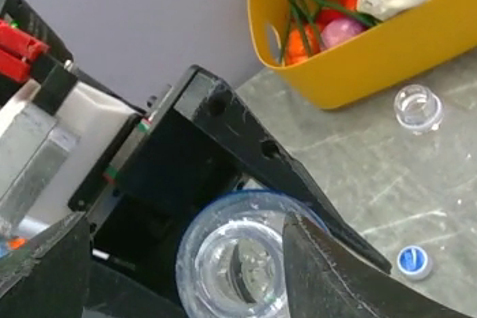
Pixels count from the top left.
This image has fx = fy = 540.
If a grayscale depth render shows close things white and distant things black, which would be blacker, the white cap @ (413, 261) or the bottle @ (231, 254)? The white cap
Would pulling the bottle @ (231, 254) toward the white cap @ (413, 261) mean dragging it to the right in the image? Yes
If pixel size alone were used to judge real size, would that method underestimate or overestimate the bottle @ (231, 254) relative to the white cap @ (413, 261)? Overestimate
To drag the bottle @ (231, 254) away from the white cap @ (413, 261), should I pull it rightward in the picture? No
